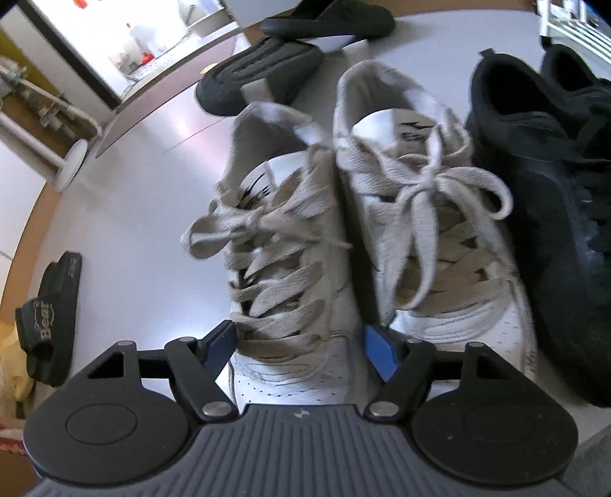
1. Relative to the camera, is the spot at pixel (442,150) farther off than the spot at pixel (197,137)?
no
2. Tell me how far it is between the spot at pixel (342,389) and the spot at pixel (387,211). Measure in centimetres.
8.6 cm
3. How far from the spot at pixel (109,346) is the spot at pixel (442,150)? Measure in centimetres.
42.1 cm
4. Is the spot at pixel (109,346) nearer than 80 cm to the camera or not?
yes
